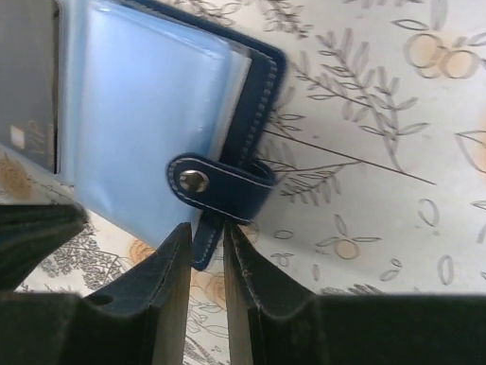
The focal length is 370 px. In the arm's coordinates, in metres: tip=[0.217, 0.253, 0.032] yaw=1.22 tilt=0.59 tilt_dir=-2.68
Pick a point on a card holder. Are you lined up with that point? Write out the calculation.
Card holder: pixel (137, 100)
Where the gripper would land: (214, 222)
Offset right in the image ≈ -0.032 m
Offset up in the image ≈ 0.048 m
Image right, in the arm's axes = (cos(yaw), sin(yaw)) = (cos(1.22), sin(1.22)) = (0.344, 0.939)
Image up, in the arm's axes = (-sin(yaw), cos(yaw)) = (-0.939, 0.344)
Move = offset right * image right + offset up * image up = -0.032 * (0.344, 0.939) + 0.048 * (-0.939, 0.344) = (-0.056, -0.014) m
Target = tip + move = (0.217, 0.253) + (-0.056, -0.014) = (0.161, 0.239) m
Distance to move = sqrt((-0.056)^2 + (-0.014)^2) = 0.058 m
Lined up (within 0.02 m)? 0.058 >= 0.02, so no
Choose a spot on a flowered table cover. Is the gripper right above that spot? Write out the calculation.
Flowered table cover: pixel (387, 146)
Where the gripper would land: (214, 222)
Offset right in the image ≈ 0.058 m
Offset up in the image ≈ 0.039 m
Image right, in the arm's axes = (cos(yaw), sin(yaw)) = (cos(1.22), sin(1.22)) = (0.344, 0.939)
Image up, in the arm's axes = (-sin(yaw), cos(yaw)) = (-0.939, 0.344)
Move = offset right * image right + offset up * image up = 0.058 * (0.344, 0.939) + 0.039 * (-0.939, 0.344) = (-0.017, 0.068) m
Target = tip + move = (0.217, 0.253) + (-0.017, 0.068) = (0.200, 0.321) m
Distance to move = sqrt((-0.017)^2 + 0.068^2) = 0.070 m
Lined up (within 0.02 m)? 0.070 >= 0.02, so no
